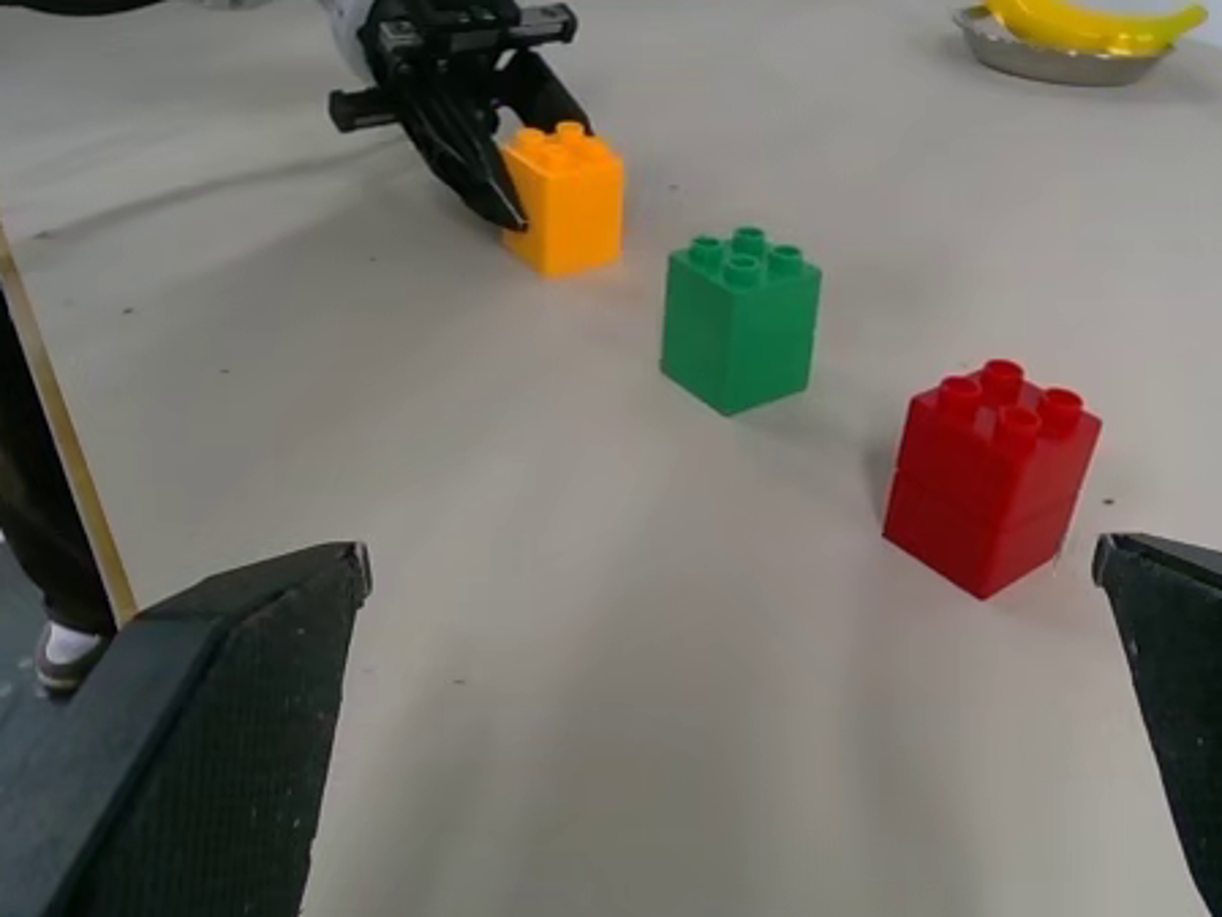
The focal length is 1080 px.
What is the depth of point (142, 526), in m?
0.251
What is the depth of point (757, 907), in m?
0.177
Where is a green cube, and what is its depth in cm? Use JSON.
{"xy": [744, 292], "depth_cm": 29.0}
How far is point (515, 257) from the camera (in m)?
0.391
